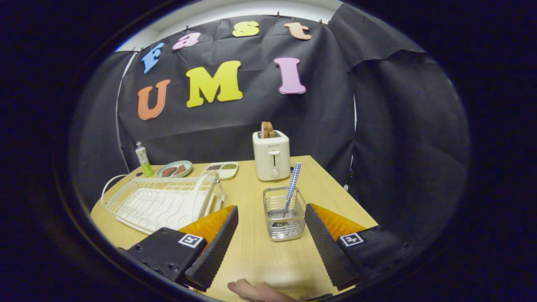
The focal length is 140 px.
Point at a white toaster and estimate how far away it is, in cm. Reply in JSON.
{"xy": [271, 148], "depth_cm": 41.7}
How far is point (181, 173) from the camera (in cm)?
49.5
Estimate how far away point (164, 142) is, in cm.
65.3
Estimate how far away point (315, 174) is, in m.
0.509
